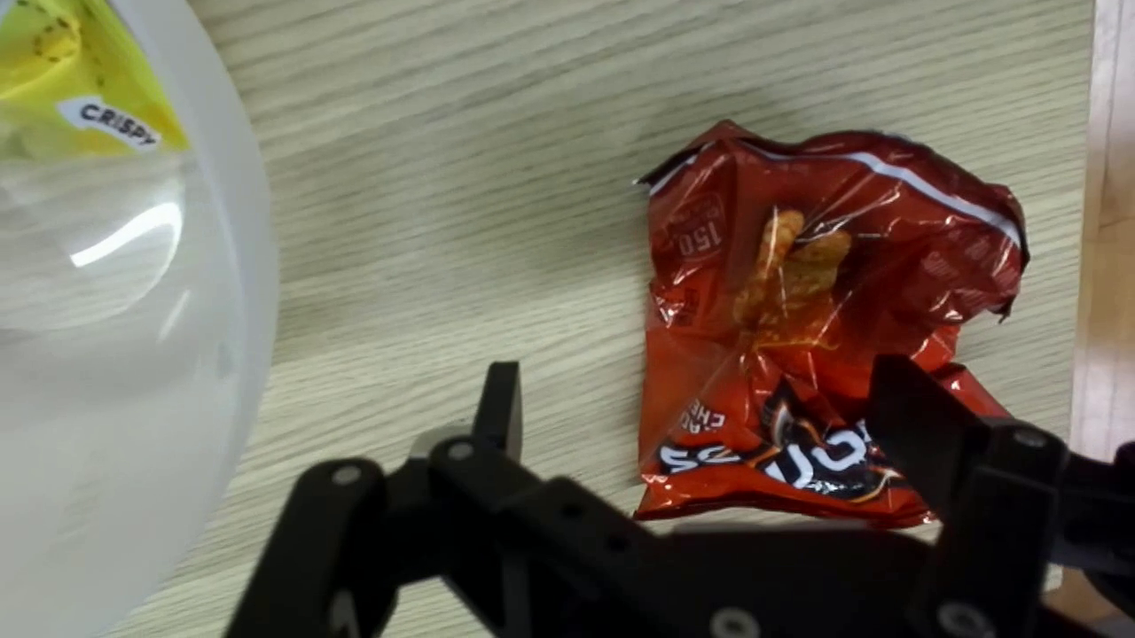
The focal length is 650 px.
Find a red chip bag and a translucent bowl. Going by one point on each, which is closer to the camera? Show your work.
Red chip bag: at (790, 301), depth ≈ 18.1 cm
Translucent bowl: at (89, 442), depth ≈ 21.3 cm
Depths: 18.1 < 21.3
Closer: red chip bag
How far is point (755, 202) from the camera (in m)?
0.177
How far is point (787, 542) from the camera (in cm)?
9.6
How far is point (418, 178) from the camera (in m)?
0.197
